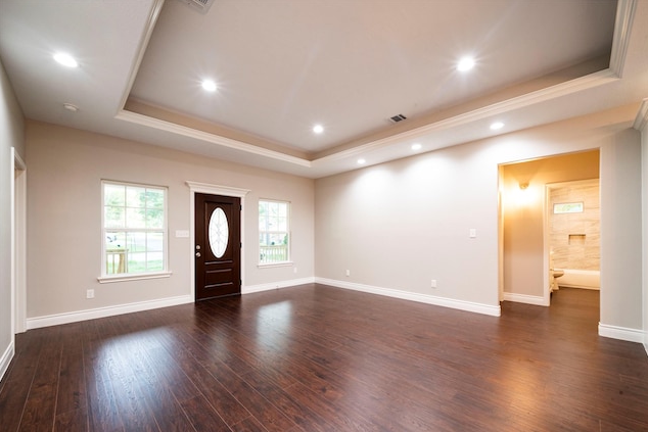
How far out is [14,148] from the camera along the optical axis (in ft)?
9.78

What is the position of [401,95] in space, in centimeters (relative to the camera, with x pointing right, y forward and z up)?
(103, 361, 161)

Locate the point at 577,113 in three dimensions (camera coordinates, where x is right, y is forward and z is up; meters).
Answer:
(3.23, 3.42, 1.30)

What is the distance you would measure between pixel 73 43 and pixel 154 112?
1852 mm

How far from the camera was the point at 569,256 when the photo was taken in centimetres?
697

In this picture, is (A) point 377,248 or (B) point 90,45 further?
(A) point 377,248

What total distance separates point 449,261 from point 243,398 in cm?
386

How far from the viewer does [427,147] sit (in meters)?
4.79

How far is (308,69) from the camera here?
3049 mm

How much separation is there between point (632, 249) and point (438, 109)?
2.90m

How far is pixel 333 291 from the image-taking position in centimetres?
598

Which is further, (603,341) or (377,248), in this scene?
(377,248)

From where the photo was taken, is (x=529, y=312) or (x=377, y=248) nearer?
(x=529, y=312)

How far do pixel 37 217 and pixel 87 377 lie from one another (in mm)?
2635

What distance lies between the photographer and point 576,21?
2.33m

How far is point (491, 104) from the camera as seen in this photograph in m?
3.47

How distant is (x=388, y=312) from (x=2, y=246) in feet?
15.1

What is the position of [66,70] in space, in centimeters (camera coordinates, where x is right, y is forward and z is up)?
(-243, 257, 137)

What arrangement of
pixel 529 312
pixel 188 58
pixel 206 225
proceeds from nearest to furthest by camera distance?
pixel 188 58
pixel 529 312
pixel 206 225

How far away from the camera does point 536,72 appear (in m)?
3.06

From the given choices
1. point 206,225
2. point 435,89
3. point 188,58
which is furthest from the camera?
point 206,225

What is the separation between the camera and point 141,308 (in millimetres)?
4469

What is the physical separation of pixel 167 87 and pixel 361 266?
476cm
